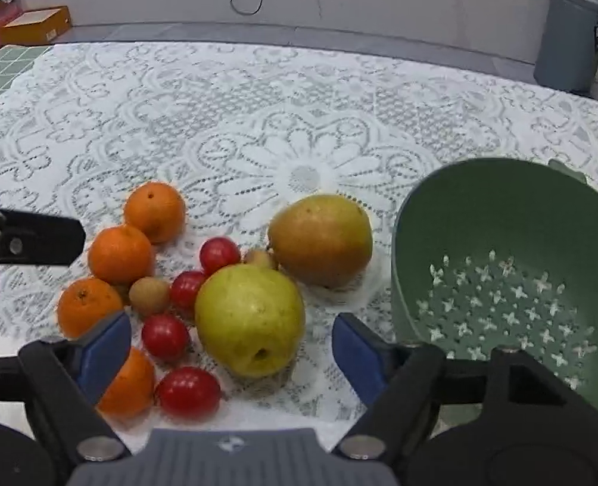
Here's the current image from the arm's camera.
Query: Give me the direct distance from the empty green colander at (538, 290) to the spot at pixel (551, 6). [mm] Format: JSON
Result: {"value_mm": 1513}
Query: Give me the direct distance from the spot at pixel (379, 75) to the spot at pixel (576, 184). [mm] Format: JSON
Result: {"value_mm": 320}
Query: Give me the direct distance from the spot at pixel (227, 475) to the spot at pixel (250, 26). [mm] Format: JSON
Result: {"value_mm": 1837}
Query: Give me the direct distance from the spot at pixel (318, 22) to the spot at pixel (466, 138). [mm] Format: JSON
Result: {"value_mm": 1389}
Query: Let me know the depth of the empty green colander at (538, 290). [mm] Format: JSON
Result: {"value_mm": 310}
Query: am i right that the spot at pixel (379, 75) is further from camera than the spot at pixel (250, 26)
Format: JSON
Result: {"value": false}
